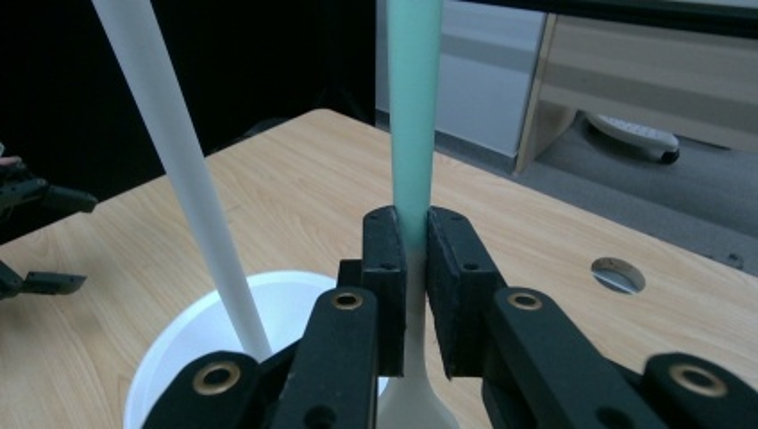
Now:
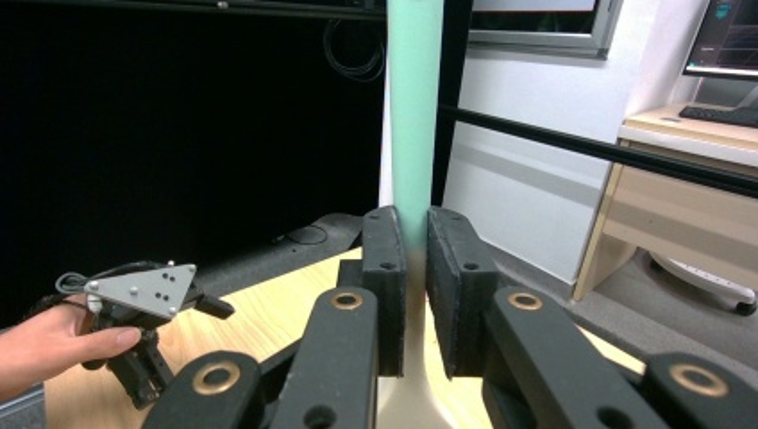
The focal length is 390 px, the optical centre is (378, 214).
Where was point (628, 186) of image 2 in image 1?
[561, 45]
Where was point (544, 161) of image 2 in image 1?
[477, 29]
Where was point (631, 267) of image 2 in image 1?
[571, 133]
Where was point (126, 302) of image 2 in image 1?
out of view
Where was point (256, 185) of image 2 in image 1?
hidden
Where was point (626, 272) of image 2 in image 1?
[566, 139]
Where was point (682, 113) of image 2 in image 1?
out of view
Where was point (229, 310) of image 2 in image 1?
[89, 200]
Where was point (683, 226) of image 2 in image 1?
[614, 79]
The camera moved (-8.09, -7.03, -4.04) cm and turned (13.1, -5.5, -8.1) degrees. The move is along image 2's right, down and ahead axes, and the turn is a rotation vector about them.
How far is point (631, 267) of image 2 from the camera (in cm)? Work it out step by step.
Match in image 1: (571, 133)
Lens distortion: small
Corrected for the turn = (571, 133) rotated by (-13.1, 5.5, 8.1) degrees = (621, 253)
Parallax in y = 253 - 267 = -14 px
Pixels from centre = 253 - 214 = 39 px
Depth = (focal length * move down - pixels from centre * move ahead) / parallax = (390 * (-7.03) - 39 * (-4.04)) / (-14) = (-2741.7 - (-157.56)) / (-14) = -2584.14 / (-14) = 184.6 cm
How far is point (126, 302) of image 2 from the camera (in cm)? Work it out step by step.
Match in image 1: out of view, so can't triangulate
Estimated depth ≈ 31.5 cm
